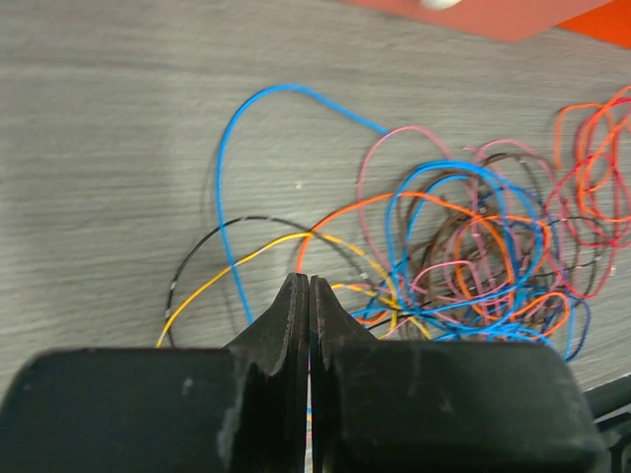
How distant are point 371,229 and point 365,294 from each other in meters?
0.037

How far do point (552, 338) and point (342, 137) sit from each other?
22.4 cm

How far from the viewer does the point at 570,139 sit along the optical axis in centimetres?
28.3

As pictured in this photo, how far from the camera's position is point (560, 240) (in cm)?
28.5

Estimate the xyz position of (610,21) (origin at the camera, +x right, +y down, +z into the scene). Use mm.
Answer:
(200, -148, 261)

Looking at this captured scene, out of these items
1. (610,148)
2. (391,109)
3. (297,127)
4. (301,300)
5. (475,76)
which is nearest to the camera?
(301,300)

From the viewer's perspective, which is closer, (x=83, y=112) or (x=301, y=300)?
(x=301, y=300)

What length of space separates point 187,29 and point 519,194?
0.219 m

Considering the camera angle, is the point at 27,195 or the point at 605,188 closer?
the point at 27,195

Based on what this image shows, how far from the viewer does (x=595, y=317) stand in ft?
1.019

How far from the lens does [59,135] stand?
6.11 inches

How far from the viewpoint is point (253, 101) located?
0.612 feet

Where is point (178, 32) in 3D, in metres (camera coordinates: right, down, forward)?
(-0.061, -0.092, 0.171)

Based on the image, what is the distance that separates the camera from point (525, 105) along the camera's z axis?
26.2 centimetres

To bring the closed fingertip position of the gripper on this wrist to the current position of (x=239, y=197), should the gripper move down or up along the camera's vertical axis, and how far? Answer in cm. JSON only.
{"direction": "up", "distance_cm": 3.8}

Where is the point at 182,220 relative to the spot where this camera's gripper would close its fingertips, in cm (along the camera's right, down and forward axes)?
(-5.8, -2.7, 2.7)

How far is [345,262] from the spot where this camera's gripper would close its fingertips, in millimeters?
66

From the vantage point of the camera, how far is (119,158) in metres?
0.165

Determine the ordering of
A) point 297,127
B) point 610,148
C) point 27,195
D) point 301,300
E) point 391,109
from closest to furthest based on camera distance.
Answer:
point 301,300 → point 27,195 → point 297,127 → point 391,109 → point 610,148

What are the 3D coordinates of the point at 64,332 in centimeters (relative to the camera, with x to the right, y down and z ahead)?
(-10.5, 3.9, 16.0)

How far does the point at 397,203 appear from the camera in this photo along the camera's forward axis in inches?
8.68

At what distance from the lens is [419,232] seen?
0.230 m

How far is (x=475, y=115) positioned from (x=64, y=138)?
8.86 inches

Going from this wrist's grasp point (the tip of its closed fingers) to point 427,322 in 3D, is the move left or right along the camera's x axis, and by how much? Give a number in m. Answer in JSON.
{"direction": "right", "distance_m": 0.070}

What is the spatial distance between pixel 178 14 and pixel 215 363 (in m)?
0.184

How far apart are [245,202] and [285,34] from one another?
0.281 ft

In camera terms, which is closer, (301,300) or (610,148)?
(301,300)
